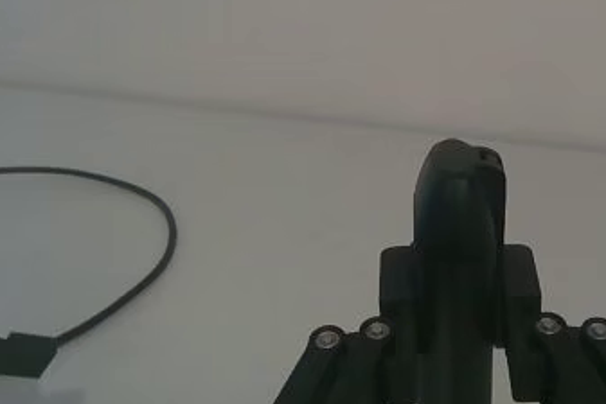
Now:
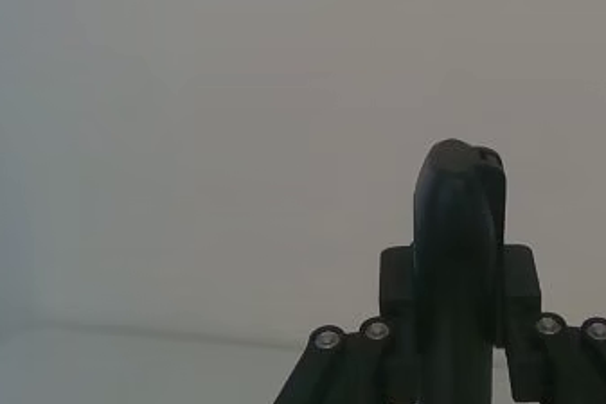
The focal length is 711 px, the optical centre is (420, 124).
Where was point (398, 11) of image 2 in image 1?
out of view
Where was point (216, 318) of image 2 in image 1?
[69, 50]
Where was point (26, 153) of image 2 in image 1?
out of view
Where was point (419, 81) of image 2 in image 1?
out of view
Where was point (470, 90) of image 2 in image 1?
out of view
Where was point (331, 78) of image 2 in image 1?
out of view
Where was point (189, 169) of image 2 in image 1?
out of view
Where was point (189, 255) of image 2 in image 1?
out of view
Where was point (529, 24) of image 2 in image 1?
out of view
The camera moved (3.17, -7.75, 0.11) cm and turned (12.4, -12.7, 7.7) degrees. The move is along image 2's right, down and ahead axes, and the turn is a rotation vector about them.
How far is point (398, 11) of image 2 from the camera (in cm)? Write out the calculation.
Match in image 1: out of view, so can't triangulate
Depth by eye ≈ 52.9 cm
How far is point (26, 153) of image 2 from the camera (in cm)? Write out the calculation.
Match in image 1: out of view, so can't triangulate
Depth by eye ≈ 67.6 cm
